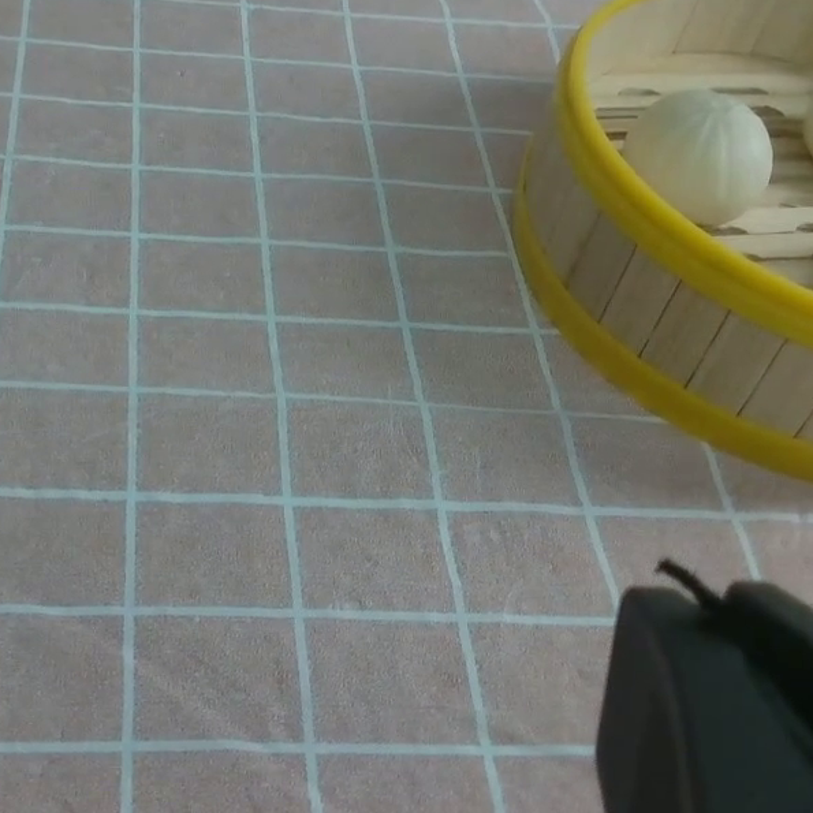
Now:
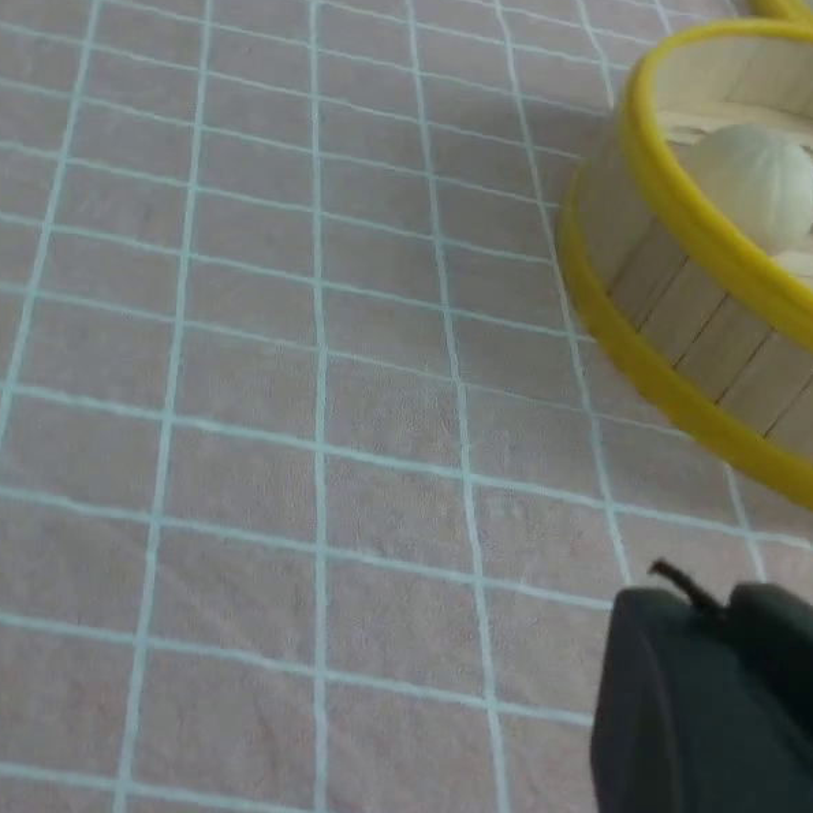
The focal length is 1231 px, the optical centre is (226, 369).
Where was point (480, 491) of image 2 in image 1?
[454, 519]
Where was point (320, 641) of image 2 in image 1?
[307, 714]
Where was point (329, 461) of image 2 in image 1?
[299, 514]
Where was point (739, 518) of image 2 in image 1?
[723, 501]
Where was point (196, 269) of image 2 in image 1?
[145, 327]
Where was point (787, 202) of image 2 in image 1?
[737, 167]
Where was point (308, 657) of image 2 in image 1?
[296, 734]
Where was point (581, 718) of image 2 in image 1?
[580, 748]
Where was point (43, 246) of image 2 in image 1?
out of view
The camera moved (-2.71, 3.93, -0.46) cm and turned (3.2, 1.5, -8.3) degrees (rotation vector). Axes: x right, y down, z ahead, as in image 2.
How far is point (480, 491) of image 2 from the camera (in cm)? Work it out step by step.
In image 1: (454, 519)
Lens distortion: small
Without the rotation = (454, 519) rotated by (-3.2, -1.5, 8.3) degrees = (394, 618)
Disparity in y = 618 - 491 = 127 px
Pixels from centre = 618 - 369 = 249 px
Depth = (focal length · move down - pixels from centre · move ahead) / disparity = (1231 · 3.93 - 249 · (-0.46)) / 127 = (4837.83 - (-114.54)) / 127 = 4952.37 / 127 = 39.0 cm
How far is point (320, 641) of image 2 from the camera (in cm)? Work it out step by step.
In image 1: (307, 714)
Lens distortion: small
Without the rotation = (307, 714) rotated by (-3.2, -1.5, 8.3) degrees = (219, 795)
Disparity in y = 795 - 641 = 154 px
Pixels from centre = 795 - 369 = 426 px
Depth = (focal length · move down - pixels from centre · move ahead) / disparity = (1231 · 3.93 - 426 · (-0.46)) / 154 = (4837.83 - (-195.96)) / 154 = 5033.79 / 154 = 32.7 cm
